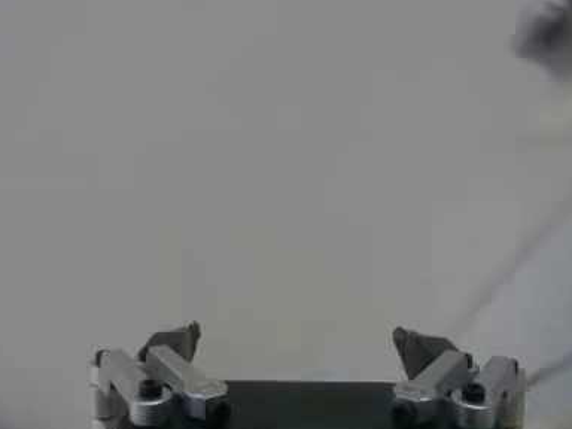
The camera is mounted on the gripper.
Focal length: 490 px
depth from camera for the spot at <70, 69>
Measure in cm. Return JSON.
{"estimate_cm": 62.7}

Give an estimate of the distance between the spot at <259, 122> and the spot at <79, 55>. Measure in cm. Return JSON.
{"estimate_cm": 25.0}

Range to the spot at <46, 341>? Measure in cm. Return JSON.
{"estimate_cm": 69.1}

I'm checking: the spot at <285, 261> further than 30 centimeters from the camera? Return JSON.
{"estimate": true}

how about the spot at <79, 122>, is it farther than 40 centimeters from the camera
Return JSON.
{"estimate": true}

At what distance from the camera does the spot at <303, 240> appear? Measure in cm. Return JSON.
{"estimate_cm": 63.0}

Range to the spot at <259, 122>? Measure in cm. Return JSON.
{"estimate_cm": 61.7}

